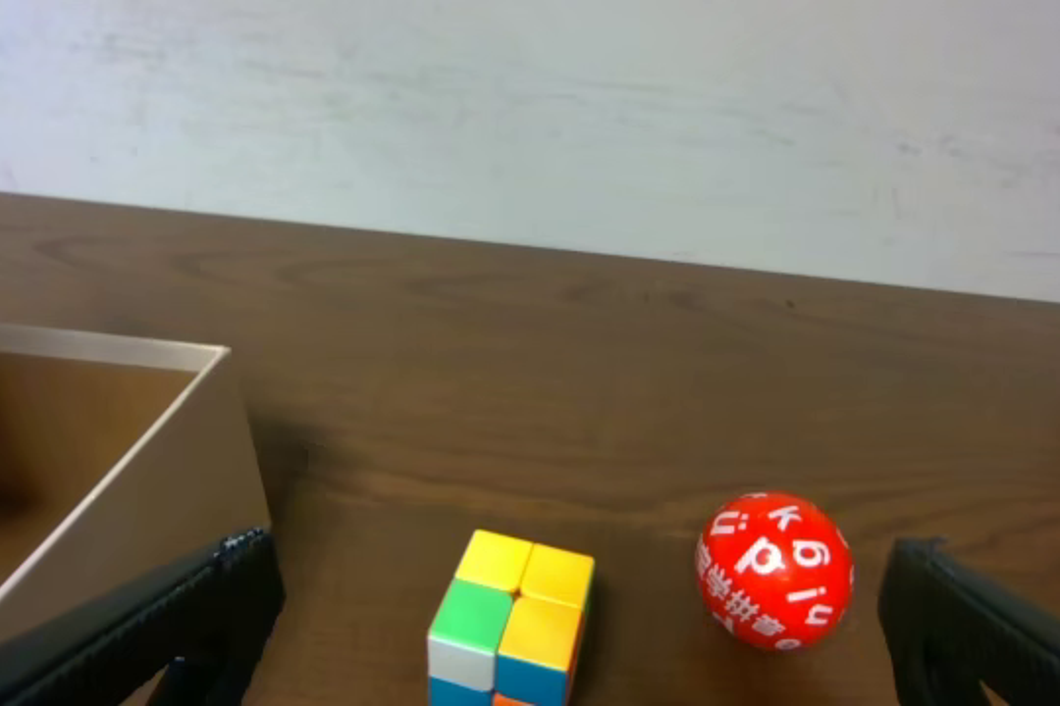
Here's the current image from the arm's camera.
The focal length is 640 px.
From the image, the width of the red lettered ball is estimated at 0.059 m.
